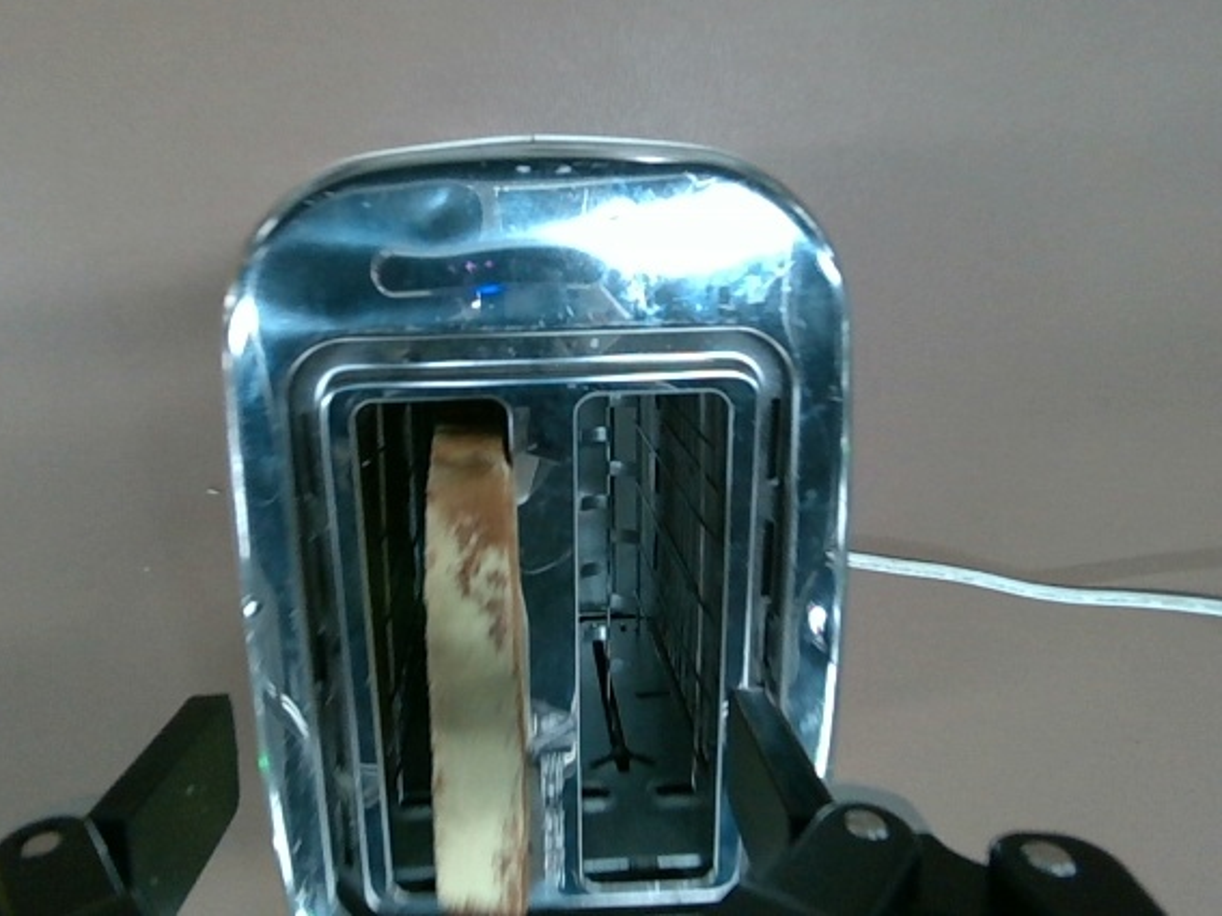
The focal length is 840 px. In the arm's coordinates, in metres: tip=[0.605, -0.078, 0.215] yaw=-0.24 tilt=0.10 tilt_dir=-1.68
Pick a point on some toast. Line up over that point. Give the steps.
Toast: at (477, 658)
Where the gripper would land: (484, 674)
Offset right in the picture ≈ -0.002 m
Offset up in the picture ≈ 0.004 m
Picture right, in the arm's axes = (cos(yaw), sin(yaw)) = (cos(-0.24), sin(-0.24)) = (0.971, -0.238)
Picture up, in the arm's axes = (-sin(yaw), cos(yaw)) = (0.238, 0.971)
Move = offset right * picture right + offset up * picture up = -0.002 * (0.971, -0.238) + 0.004 * (0.238, 0.971) = (-0.001, 0.004) m
Goal = tip + move = (0.605, -0.078) + (-0.001, 0.004) = (0.604, -0.074) m
Length of the move = sqrt((-0.001)^2 + 0.004^2) = 0.004 m
Lined up to begin with (within 0.02 m)? 0.004 < 0.02, so yes
